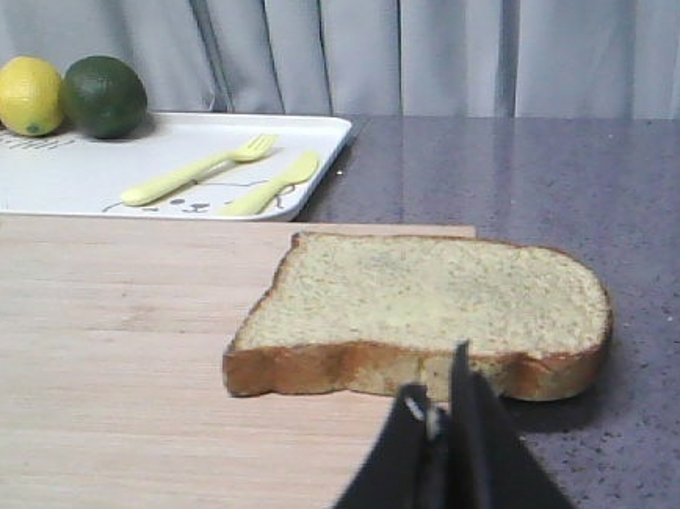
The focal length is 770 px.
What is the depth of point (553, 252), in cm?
35.7
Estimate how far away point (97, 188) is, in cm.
53.9
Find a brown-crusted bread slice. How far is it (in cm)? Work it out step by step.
Pixel: (361, 314)
Opposite edges: (247, 313), (611, 321)
Span in pixels = sqrt((611 - 247)^2 + (321 - 313)^2) = 364 px
Real span ≈ 14.1 cm
Distance = focal length * real span / span in pixels = 770 * 14.1 / 364 = 29.8 cm
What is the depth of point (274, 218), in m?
0.459
